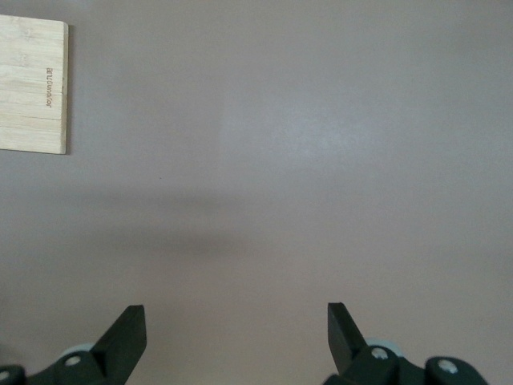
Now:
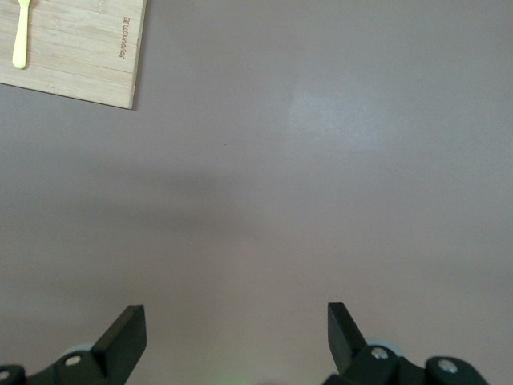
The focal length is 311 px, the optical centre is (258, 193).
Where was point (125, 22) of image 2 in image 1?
[48, 73]
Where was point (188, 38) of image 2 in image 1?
[112, 81]
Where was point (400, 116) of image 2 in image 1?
[330, 131]
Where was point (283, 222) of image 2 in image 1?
[228, 249]
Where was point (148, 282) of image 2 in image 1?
[100, 324]
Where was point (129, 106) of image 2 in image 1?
[62, 151]
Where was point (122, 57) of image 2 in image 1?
[49, 105]
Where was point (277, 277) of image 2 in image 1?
[230, 306]
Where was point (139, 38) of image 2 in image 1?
[63, 86]
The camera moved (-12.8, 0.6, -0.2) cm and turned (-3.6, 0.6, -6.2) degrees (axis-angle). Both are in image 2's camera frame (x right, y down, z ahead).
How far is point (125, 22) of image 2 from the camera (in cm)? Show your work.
In image 1: (48, 73)
Lens distortion: small
With the camera's turn undone = (48, 73) rotated by (3.6, -0.6, 6.2) degrees = (53, 26)
Parallax in x = 53 - 125 = -72 px
Pixels from centre = 53 - 258 = -205 px
Depth = (focal length × move right - pixels from centre × move ahead) / parallax = (311 × (-12.8) - (-205) × (-0.2)) / (-72) = (-3980.8 - 41) / (-72) = -4021.8 / (-72) = 55.9 cm
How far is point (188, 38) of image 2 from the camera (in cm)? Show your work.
In image 1: (112, 81)
Lens distortion: small
With the camera's turn undone = (112, 81) rotated by (3.6, -0.6, 6.2) degrees = (118, 42)
Parallax in x = 118 - 188 = -70 px
Pixels from centre = 118 - 258 = -140 px
Depth = (focal length × move right - pixels from centre × move ahead) / parallax = (311 × (-12.8) - (-140) × (-0.2)) / (-70) = (-3980.8 - 28) / (-70) = -4008.8 / (-70) = 57.3 cm
